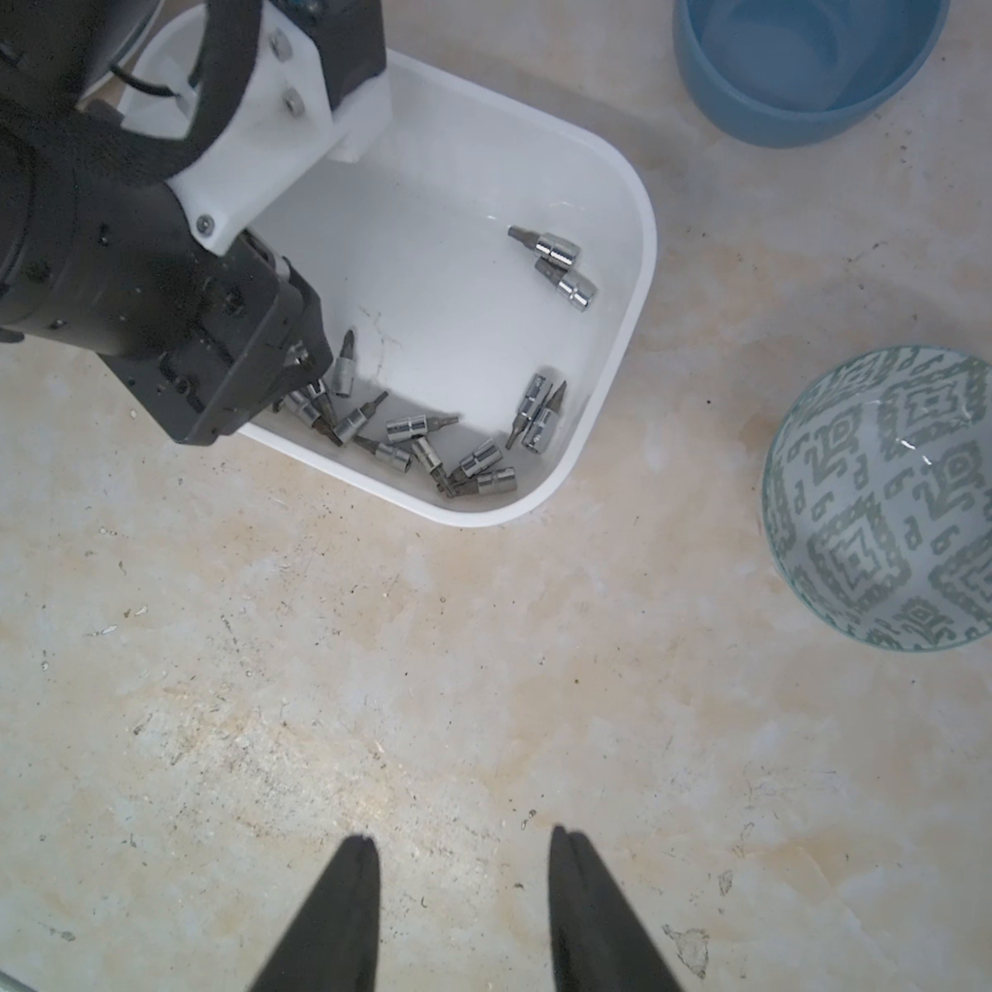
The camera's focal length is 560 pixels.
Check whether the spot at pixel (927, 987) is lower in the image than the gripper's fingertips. yes
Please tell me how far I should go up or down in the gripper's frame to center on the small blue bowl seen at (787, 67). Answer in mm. 156 up
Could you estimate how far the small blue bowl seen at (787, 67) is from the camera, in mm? 285
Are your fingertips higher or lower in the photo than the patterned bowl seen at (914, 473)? lower
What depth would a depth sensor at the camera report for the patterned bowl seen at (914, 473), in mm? 267
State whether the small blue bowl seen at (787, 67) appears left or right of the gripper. right
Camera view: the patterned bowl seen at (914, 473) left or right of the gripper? right
